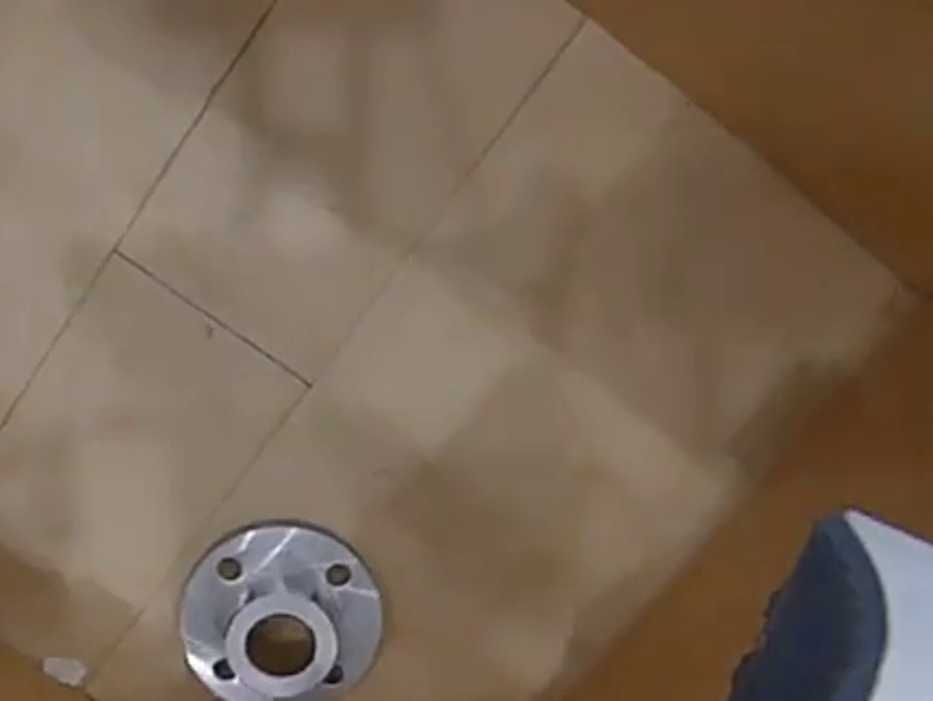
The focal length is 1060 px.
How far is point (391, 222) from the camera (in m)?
0.27
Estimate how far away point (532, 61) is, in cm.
25.9
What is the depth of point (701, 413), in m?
0.28
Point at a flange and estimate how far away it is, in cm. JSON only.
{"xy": [278, 582], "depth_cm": 29.5}
